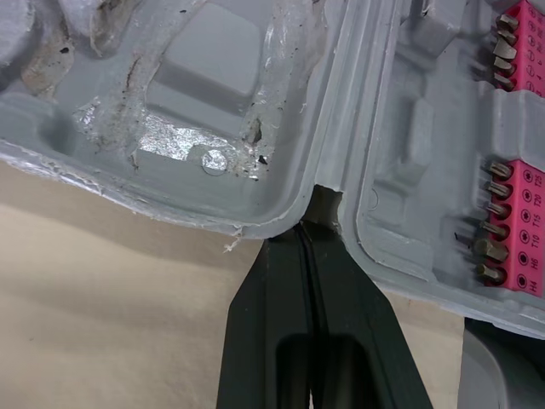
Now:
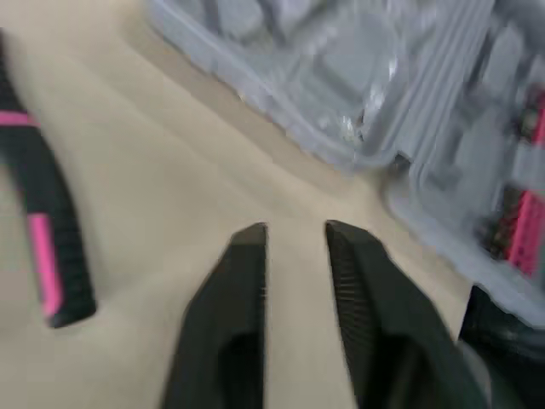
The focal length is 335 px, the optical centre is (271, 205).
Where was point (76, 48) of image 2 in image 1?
out of view
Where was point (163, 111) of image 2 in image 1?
out of view
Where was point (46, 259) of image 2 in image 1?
out of view
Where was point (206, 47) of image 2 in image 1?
out of view
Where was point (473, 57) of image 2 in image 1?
out of view
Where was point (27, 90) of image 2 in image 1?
out of view
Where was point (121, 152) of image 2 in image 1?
out of view
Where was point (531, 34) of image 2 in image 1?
out of view
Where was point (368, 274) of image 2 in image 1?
on the gripper
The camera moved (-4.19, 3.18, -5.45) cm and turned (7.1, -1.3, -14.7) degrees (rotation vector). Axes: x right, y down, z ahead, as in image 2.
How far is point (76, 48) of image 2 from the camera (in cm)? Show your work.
Match in image 1: out of view, so can't triangulate
Estimated depth ≈ 13.8 cm
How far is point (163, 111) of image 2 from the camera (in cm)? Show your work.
Match in image 1: out of view, so can't triangulate
Estimated depth ≈ 14.5 cm
